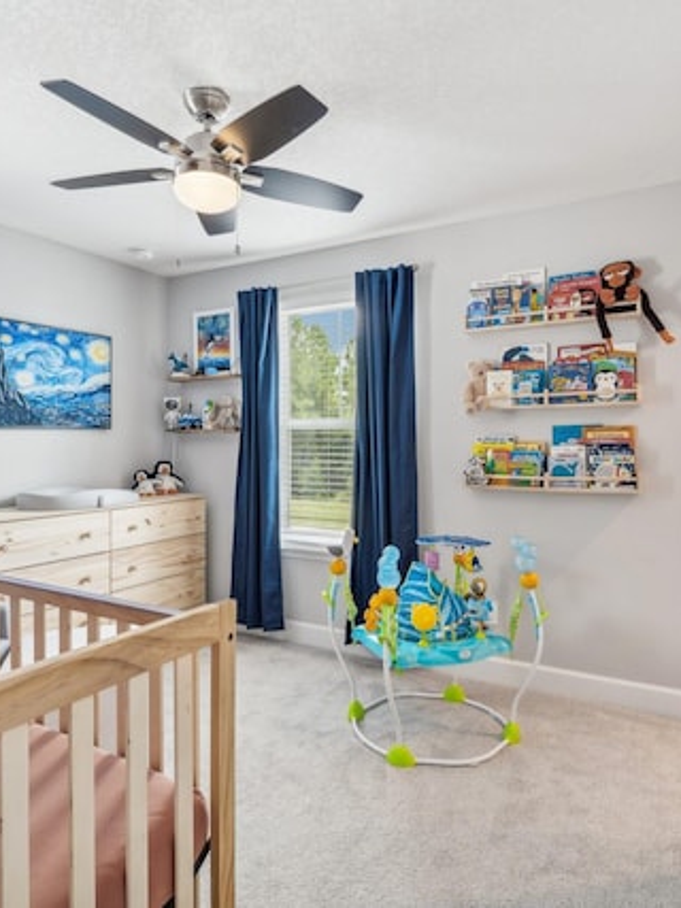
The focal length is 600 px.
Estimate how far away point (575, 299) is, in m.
2.844
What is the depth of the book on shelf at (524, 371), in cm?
294.9
